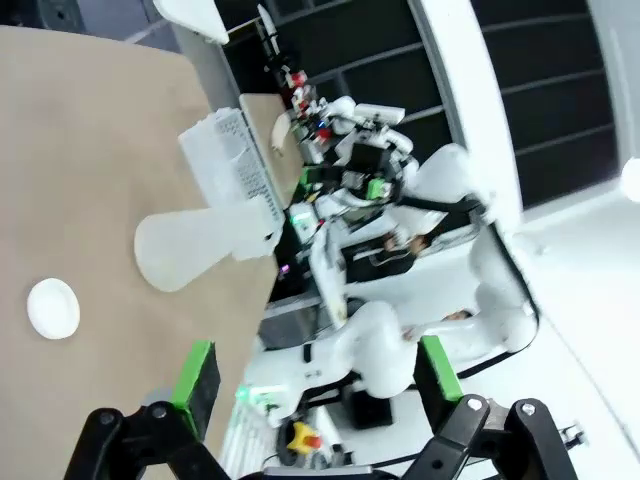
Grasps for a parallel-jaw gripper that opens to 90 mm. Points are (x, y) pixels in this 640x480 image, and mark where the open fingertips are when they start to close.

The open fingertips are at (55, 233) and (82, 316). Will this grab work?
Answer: No

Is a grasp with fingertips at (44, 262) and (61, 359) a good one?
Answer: Yes

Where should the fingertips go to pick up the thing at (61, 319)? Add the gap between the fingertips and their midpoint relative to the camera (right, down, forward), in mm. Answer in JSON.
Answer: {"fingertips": [[38, 269], [66, 349]], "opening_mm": 74, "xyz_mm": [-233, 55, 252]}

